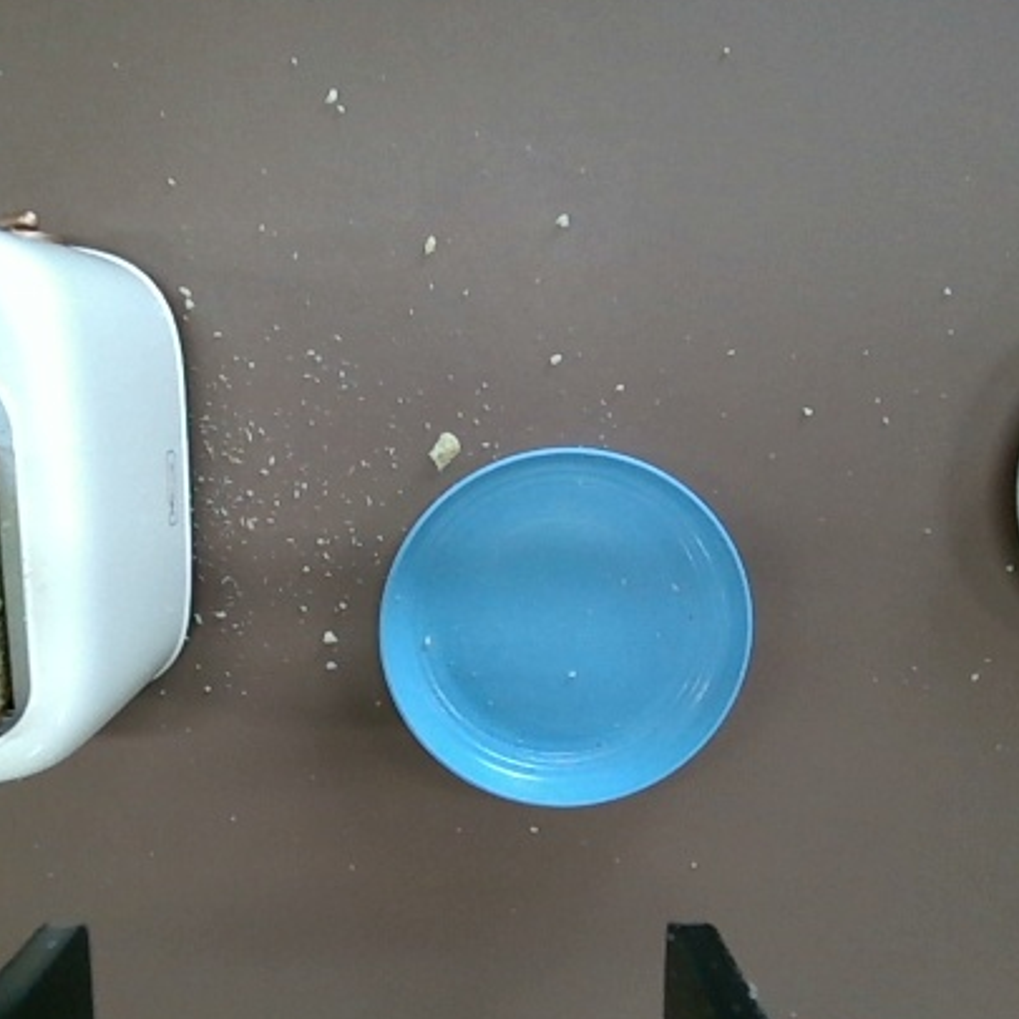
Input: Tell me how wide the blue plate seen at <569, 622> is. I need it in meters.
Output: About 0.200 m.
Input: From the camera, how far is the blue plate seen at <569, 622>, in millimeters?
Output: About 538 mm.
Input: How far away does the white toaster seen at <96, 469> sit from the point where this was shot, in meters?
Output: About 0.389 m.
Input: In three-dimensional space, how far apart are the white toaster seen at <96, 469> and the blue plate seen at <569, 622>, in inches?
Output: About 10.4 in.
